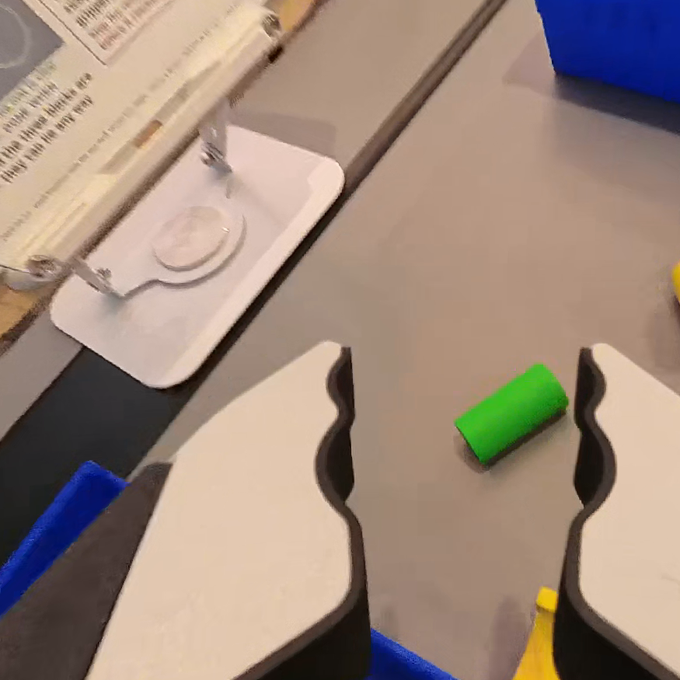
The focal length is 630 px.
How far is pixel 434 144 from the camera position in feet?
1.654

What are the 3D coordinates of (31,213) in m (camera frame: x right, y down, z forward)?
(-0.147, -0.062, 0.367)

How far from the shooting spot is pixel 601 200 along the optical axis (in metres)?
0.414

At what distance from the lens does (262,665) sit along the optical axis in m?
0.065

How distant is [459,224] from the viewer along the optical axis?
453 mm

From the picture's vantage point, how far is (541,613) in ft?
0.912

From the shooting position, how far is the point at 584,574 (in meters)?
0.069

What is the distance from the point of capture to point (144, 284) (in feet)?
1.777

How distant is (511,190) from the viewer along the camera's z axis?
1.477ft

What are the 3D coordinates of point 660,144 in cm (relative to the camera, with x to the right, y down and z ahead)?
(23.2, -14.0, 41.8)

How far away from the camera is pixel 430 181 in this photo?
486 millimetres
